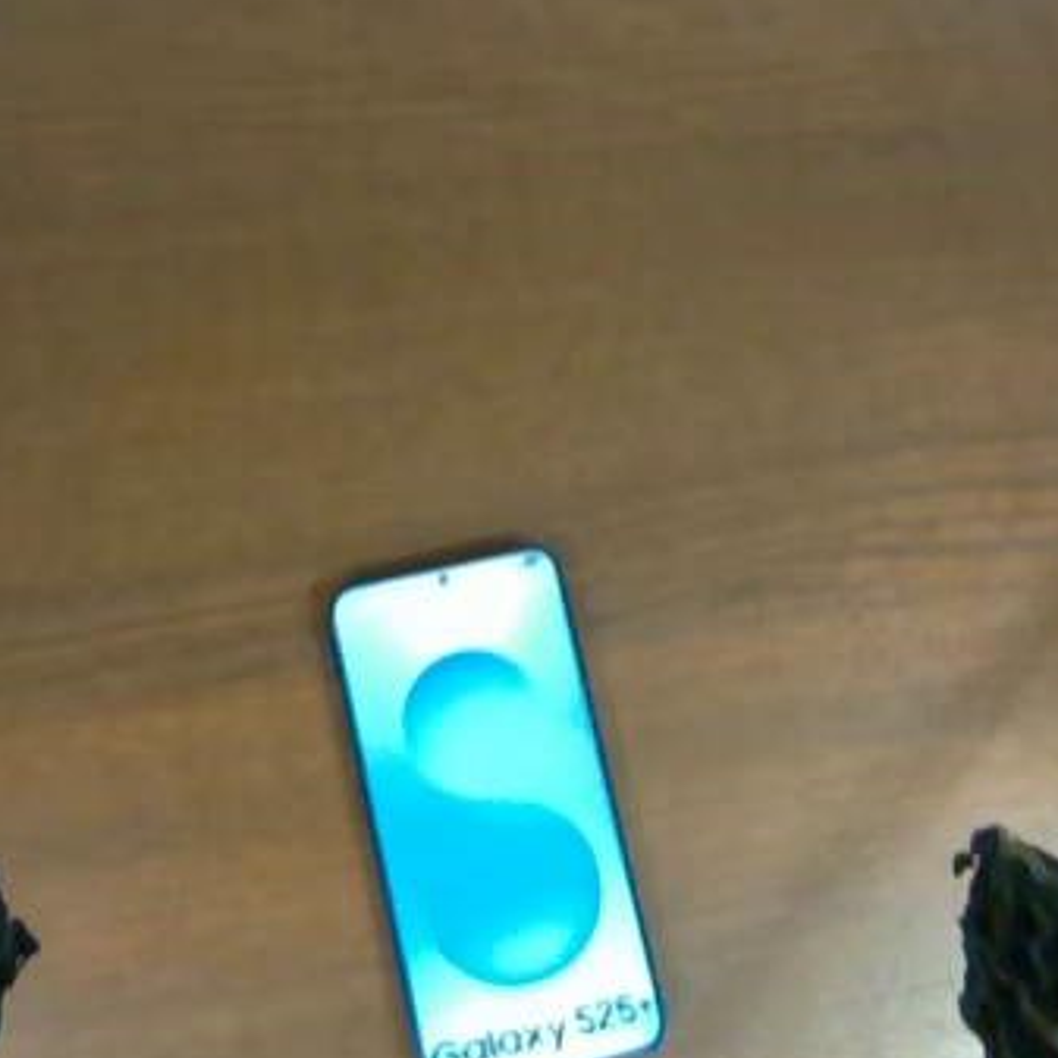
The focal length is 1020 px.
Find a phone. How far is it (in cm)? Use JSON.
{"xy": [525, 952], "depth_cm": 30.6}
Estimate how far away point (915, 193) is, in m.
0.377
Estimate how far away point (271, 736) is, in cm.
32.0
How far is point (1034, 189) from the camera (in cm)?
38.2
